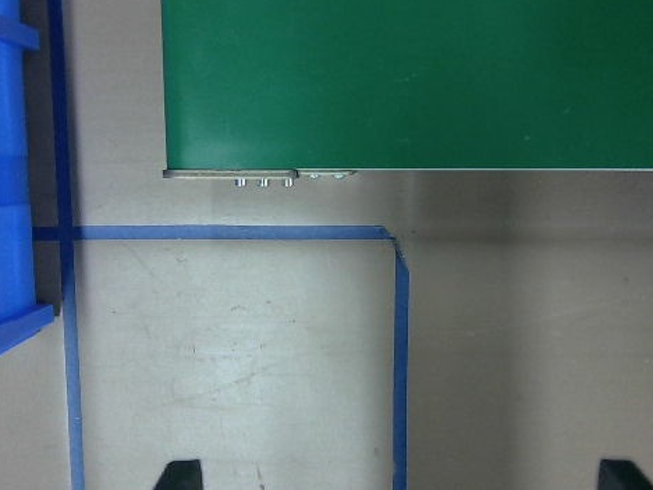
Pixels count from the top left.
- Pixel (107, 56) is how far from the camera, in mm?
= 452
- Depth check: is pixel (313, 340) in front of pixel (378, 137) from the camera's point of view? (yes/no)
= no
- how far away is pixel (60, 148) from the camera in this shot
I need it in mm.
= 462
